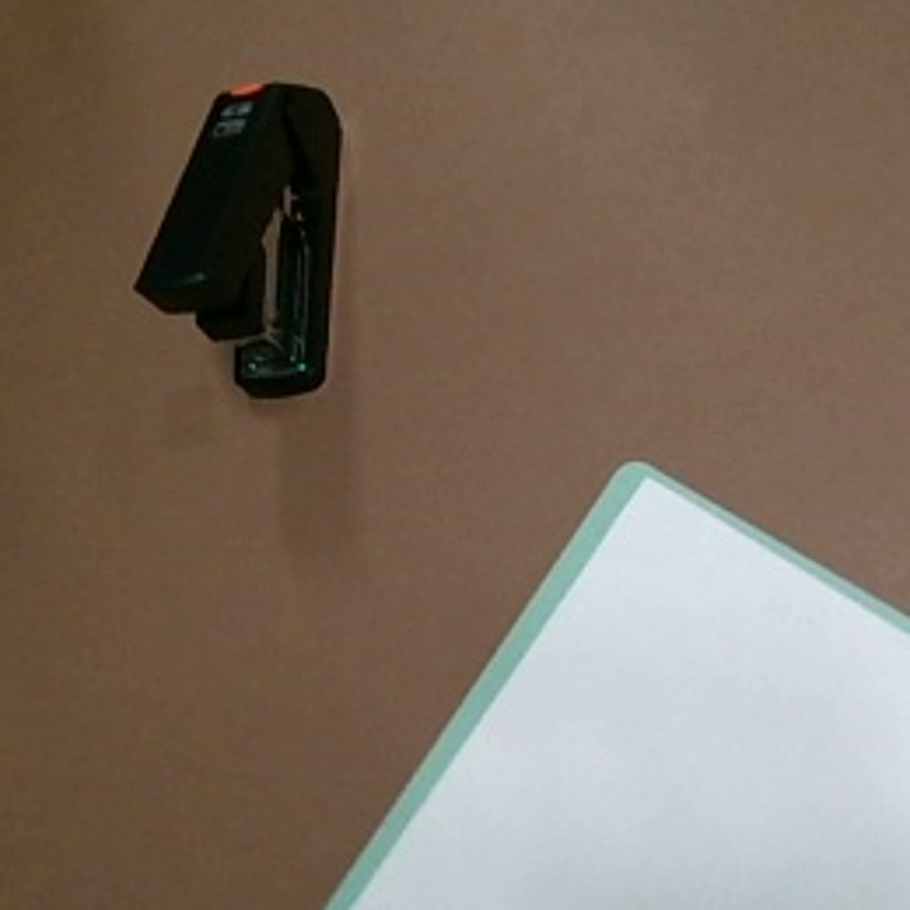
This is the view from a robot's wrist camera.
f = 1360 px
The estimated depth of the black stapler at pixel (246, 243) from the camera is 20.5 in.
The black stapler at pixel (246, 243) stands 3.5 in high.
